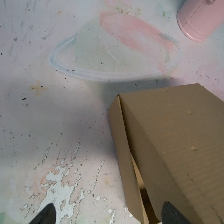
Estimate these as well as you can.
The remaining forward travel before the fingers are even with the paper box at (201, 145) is 71 mm.
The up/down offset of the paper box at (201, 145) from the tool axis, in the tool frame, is 3 mm up.
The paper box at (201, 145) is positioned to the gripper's right.
